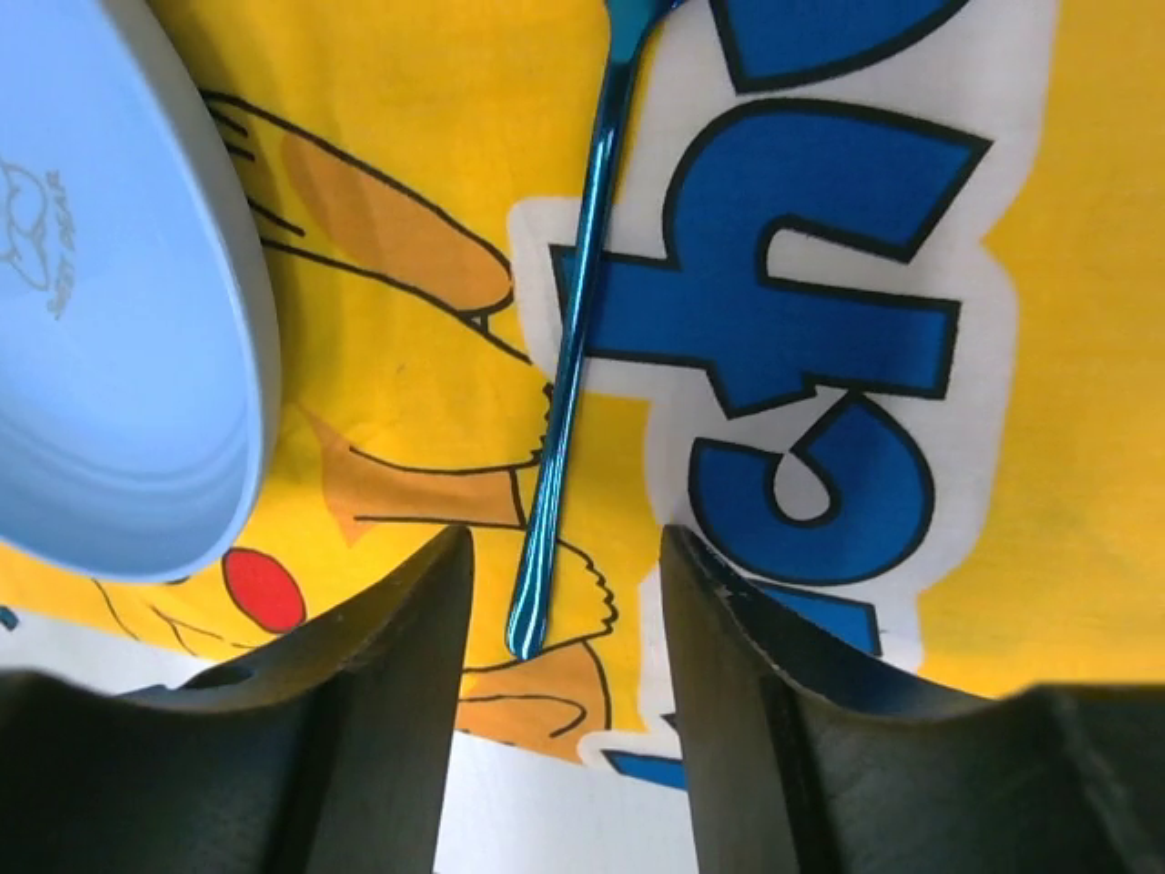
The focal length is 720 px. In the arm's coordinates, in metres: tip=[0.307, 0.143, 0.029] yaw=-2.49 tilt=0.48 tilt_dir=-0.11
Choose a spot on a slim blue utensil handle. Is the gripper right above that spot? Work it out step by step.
Slim blue utensil handle: at (579, 310)
Where the gripper would land: (584, 507)
Gap right in the picture ≈ 0.001 m
Gap up in the picture ≈ 0.047 m
Picture right, in the arm's axes = (cos(yaw), sin(yaw)) = (cos(-2.49), sin(-2.49)) = (-0.795, -0.606)
Picture up, in the arm's axes = (-sin(yaw), cos(yaw)) = (0.606, -0.795)
Move = gap right × picture right + gap up × picture up = 0.001 × (-0.795, -0.606) + 0.047 × (0.606, -0.795) = (0.028, -0.038) m
New position = tip + move = (0.307, 0.143) + (0.028, -0.038) = (0.335, 0.105) m
Length of the move = √(0.028² + (-0.038)²) = 0.047 m
Lined up (within 0.02 m)? 0.047 ≥ 0.02, so no
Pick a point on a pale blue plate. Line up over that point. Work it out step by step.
Pale blue plate: at (110, 310)
Where the gripper would land: (584, 507)
Gap right in the picture ≈ -0.126 m
Gap up in the picture ≈ 0.029 m
Picture right, in the arm's axes = (cos(yaw), sin(yaw)) = (cos(-2.49), sin(-2.49)) = (-0.795, -0.606)
Picture up, in the arm's axes = (-sin(yaw), cos(yaw)) = (0.606, -0.795)
Move = gap right × picture right + gap up × picture up = -0.126 × (-0.795, -0.606) + 0.029 × (0.606, -0.795) = (0.118, 0.053) m
New position = tip + move = (0.307, 0.143) + (0.118, 0.053) = (0.425, 0.196) m
Length of the move = √(0.118² + 0.053²) = 0.129 m
Lined up before moving (within 0.02 m)? 0.129 ≥ 0.02, so no
